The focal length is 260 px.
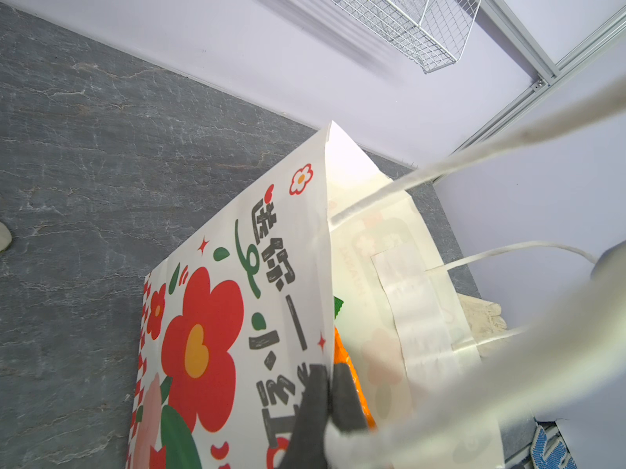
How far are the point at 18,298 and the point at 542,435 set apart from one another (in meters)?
0.922

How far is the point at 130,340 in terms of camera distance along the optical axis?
0.966 feet

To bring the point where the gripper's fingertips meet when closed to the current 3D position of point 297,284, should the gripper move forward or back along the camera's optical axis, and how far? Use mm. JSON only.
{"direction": "forward", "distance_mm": 18}

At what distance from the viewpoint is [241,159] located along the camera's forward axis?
0.496m

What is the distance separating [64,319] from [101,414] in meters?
0.095

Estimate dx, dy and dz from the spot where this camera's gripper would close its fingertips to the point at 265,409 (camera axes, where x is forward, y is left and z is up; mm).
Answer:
(15, 23, -17)

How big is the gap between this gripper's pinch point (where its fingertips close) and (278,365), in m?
0.023

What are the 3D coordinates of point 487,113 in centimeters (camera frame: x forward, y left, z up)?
(76.2, -52.3, 33.8)

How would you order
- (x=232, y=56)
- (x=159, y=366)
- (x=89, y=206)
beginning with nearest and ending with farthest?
(x=159, y=366) → (x=89, y=206) → (x=232, y=56)

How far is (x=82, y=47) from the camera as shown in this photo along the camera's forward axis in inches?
17.11

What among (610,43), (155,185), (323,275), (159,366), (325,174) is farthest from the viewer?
(610,43)

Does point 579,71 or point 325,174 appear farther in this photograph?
point 579,71

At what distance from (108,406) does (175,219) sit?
0.209m

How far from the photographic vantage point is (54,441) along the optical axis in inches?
9.42

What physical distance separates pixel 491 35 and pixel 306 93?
433mm

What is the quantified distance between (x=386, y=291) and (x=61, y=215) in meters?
0.369

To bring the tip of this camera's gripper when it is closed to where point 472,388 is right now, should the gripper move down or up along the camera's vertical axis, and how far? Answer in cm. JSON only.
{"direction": "down", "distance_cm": 2.3}

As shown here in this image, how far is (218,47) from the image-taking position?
51.9 centimetres

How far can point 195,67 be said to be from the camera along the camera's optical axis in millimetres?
536

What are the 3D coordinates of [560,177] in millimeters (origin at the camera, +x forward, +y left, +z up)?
(643, -632, 137)

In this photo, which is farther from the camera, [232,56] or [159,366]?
[232,56]

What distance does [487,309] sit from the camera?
0.674 metres

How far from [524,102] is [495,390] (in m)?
0.884

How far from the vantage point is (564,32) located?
57.9 centimetres

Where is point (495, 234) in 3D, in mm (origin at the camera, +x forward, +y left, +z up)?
(754, -540, 0)

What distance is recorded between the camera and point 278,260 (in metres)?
0.126

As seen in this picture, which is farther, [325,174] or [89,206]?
[89,206]
